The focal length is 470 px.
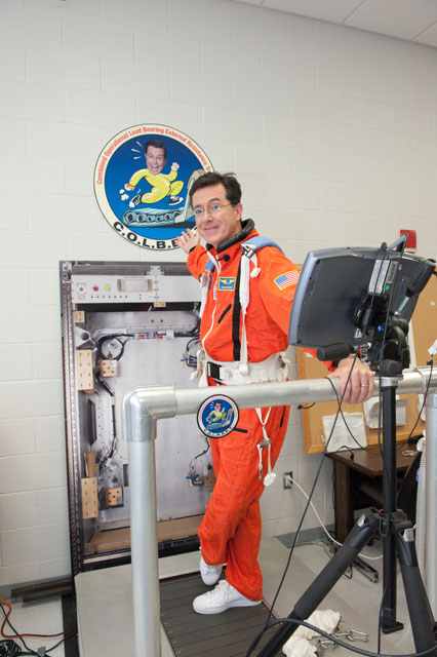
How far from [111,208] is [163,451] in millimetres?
1455

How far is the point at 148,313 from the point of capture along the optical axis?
8.98 feet

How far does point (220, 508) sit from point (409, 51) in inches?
133

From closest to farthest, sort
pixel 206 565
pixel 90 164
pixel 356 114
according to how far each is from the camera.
pixel 206 565 → pixel 90 164 → pixel 356 114

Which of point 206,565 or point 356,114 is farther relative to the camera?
point 356,114

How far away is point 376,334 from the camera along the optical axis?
1.15 metres

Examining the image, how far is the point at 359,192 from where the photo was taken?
324 cm

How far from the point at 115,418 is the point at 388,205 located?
2.36m

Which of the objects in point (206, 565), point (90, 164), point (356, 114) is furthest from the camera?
point (356, 114)

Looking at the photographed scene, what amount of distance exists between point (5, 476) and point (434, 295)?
2.98 m

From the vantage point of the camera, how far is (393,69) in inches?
131

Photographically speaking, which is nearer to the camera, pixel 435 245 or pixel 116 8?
pixel 116 8

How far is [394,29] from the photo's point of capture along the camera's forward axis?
3.21m

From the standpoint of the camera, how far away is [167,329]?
9.14ft

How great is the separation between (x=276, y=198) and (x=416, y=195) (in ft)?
3.76

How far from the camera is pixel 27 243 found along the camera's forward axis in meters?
2.54

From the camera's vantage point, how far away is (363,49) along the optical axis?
3.23m

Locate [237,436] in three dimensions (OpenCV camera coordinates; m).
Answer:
(0.08, 0.45, 1.92)

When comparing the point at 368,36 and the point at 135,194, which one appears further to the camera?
the point at 368,36

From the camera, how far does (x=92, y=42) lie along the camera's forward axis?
263 cm

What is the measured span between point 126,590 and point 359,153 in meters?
3.01

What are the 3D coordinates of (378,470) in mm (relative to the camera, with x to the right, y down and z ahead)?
(872, 777, 2551)

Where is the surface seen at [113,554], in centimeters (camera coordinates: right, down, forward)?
(-56, 121, 250)
